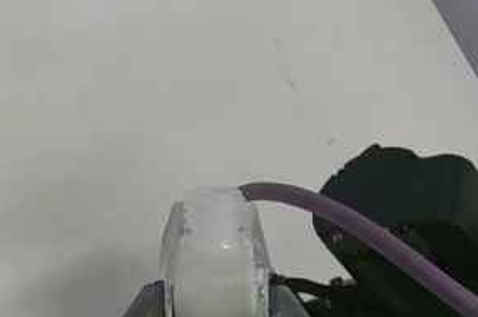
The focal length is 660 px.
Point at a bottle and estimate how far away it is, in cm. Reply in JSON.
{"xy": [214, 257], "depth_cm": 12.5}
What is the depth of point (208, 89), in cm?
57.6
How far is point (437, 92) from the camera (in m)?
0.739
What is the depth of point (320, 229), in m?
0.286
